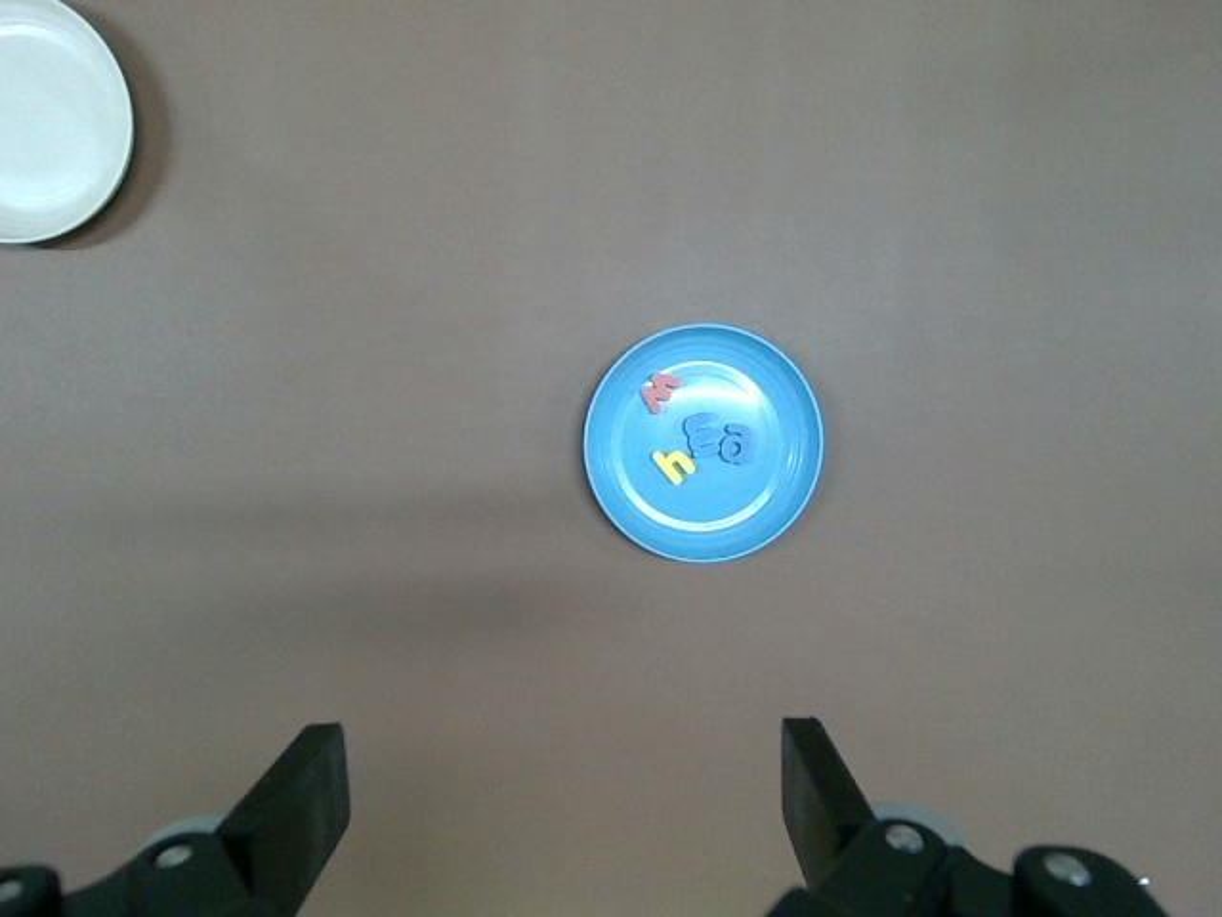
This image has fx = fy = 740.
The estimated width of the blue plate is 7.7 inches.
The estimated depth of the blue plate from the camera is 24.7 inches.
